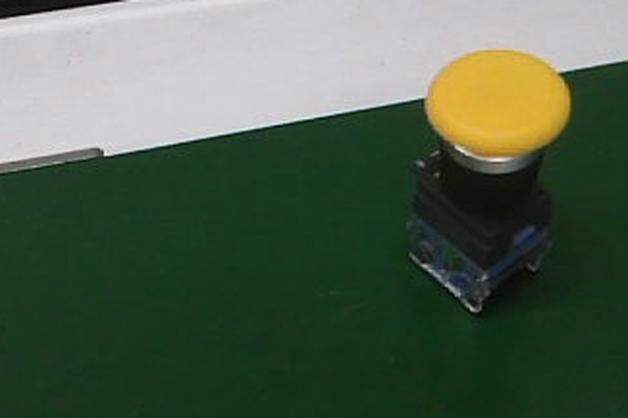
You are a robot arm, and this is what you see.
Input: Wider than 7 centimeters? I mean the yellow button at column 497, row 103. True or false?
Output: false
